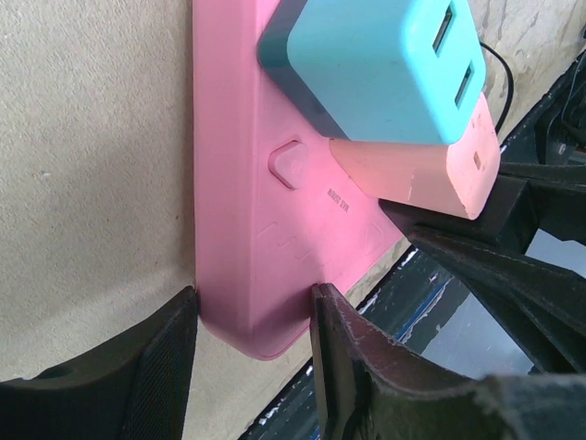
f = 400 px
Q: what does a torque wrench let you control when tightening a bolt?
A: how much twisting force you apply
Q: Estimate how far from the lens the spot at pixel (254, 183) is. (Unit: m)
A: 0.115
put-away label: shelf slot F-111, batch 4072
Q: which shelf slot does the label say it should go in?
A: it should go in shelf slot F-111.
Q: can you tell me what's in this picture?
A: black gripper fingers are at the end of a pink block on a beige surface, with a teal boxy object and a peach one near it and dark gear with cables off to the side.
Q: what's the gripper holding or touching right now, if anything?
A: its black fingers are at the end of a pink plastic-looking block.
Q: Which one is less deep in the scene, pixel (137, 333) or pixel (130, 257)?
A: pixel (137, 333)
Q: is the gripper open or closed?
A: partly open, around the pink object
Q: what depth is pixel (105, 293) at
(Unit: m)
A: 0.144
